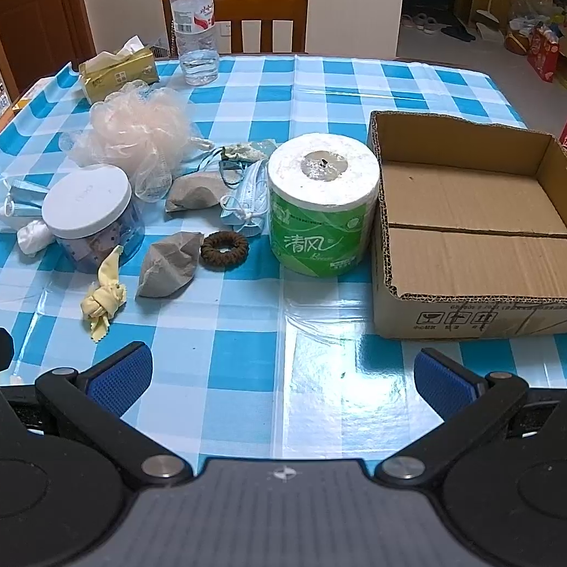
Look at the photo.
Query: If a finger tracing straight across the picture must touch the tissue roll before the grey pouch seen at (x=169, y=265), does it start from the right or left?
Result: Right
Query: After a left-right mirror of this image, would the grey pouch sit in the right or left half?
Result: Right
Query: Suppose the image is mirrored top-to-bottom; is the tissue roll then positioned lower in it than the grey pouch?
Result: Yes
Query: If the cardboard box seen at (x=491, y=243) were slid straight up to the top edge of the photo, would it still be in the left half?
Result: No
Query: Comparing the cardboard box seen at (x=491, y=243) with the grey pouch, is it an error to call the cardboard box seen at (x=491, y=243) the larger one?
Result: No
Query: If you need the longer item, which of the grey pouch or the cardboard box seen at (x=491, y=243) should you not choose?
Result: The grey pouch
